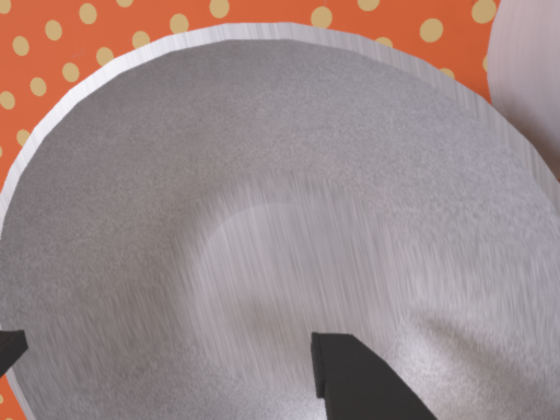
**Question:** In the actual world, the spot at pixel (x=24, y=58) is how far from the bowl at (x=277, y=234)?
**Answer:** Approximately 4.2 inches.

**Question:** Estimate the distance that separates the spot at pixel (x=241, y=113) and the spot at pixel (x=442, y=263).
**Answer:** Approximately 2.9 inches.

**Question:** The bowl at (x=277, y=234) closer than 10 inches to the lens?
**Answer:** Yes.

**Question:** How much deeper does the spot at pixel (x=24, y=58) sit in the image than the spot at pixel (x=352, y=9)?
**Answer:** Approximately 0.8 inches.

